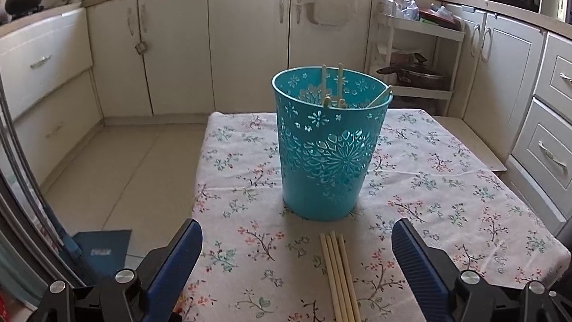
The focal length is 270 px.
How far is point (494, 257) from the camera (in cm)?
24.9
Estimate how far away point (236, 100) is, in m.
1.293
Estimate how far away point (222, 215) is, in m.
0.316
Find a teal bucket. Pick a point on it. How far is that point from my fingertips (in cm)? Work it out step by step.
Where the fingertips would meet: pixel (295, 219), depth ≈ 13.1 cm
Teal bucket: pixel (327, 154), depth ≈ 25.7 cm
Forward = object depth - fingertip depth = 25.7 - 13.1 = 12.6 cm
Right of the fingertips ≈ 3.1 cm
Down from the fingertips ≈ -3.0 cm
Straight-line distance = √(forward² + right² + down²) = √(12.6² + 3.1² + (-3.0)²) = 13.3 cm
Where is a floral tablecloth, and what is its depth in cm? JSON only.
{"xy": [253, 284], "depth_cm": 24.0}
